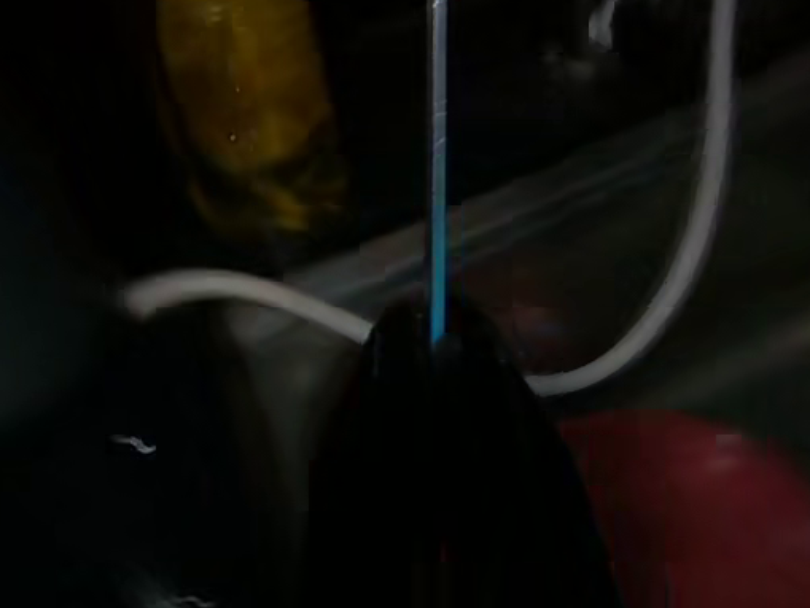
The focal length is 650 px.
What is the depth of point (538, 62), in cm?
39.5
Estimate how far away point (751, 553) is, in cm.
33.5
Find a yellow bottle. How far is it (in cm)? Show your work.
Location: (241, 88)
Edge pixels: (164, 72), (316, 37)
Apparent span = √((316 - 164)² + (72 - 37)²) = 156 px
Real span ≈ 7.1 cm
Distance = focal length · real span / apparent span = 650 · 7.1 / 156 = 29.6 cm
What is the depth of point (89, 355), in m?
0.267
